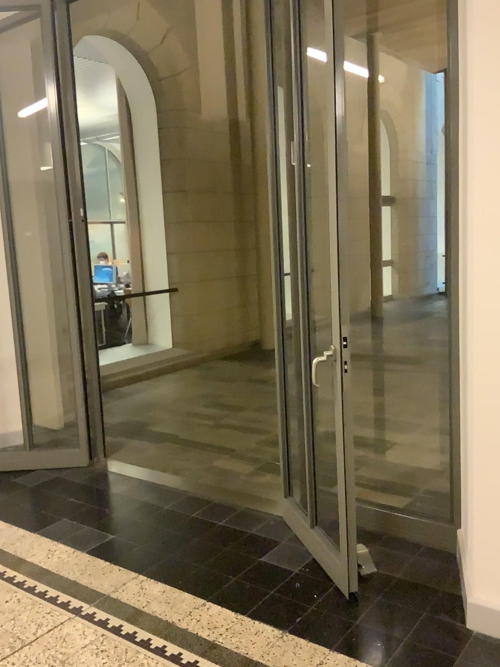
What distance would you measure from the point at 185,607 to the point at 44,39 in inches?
136

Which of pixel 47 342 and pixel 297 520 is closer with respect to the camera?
pixel 297 520

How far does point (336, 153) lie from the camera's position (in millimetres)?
2421

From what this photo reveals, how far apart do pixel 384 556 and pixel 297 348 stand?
1.06 meters

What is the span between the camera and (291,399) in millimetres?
3334

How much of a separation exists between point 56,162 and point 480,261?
2.90 metres

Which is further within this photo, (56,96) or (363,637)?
(56,96)

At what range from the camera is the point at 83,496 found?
388 cm

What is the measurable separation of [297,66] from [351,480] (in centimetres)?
186

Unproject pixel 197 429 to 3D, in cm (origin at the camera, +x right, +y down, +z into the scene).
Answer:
(-41, 75, 501)

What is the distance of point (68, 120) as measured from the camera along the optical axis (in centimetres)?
410

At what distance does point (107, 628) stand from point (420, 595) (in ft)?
4.22

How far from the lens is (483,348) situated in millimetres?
2345

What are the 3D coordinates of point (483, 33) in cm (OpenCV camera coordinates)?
(79, -102, 217)

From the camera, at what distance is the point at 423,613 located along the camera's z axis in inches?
102

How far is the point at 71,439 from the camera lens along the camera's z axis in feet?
15.0

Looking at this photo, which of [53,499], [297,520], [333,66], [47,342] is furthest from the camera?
[47,342]

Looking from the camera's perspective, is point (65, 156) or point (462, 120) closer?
point (462, 120)

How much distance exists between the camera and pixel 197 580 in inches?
114

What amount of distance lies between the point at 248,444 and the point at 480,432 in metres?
2.47

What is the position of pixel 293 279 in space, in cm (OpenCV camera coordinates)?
(22, -27, 320)

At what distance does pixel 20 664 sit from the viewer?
238 cm

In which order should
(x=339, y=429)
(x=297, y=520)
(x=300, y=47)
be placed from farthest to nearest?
1. (x=297, y=520)
2. (x=300, y=47)
3. (x=339, y=429)
